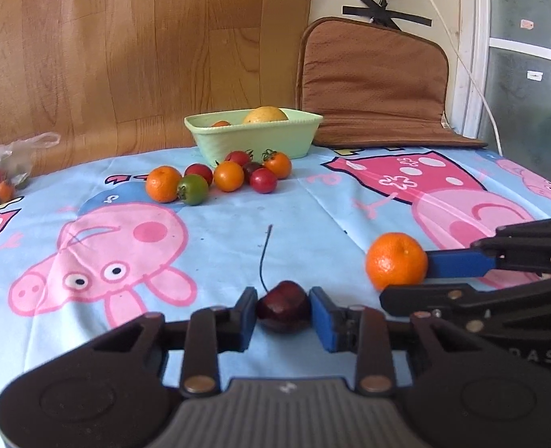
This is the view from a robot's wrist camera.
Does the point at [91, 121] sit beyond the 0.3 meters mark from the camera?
Yes

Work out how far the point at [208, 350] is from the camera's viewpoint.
About 7.4 centimeters

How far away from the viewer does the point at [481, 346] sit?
About 6.3 centimeters

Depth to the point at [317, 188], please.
About 30.2 centimeters

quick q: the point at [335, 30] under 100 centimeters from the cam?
Yes

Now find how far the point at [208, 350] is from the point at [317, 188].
About 24.7 centimeters

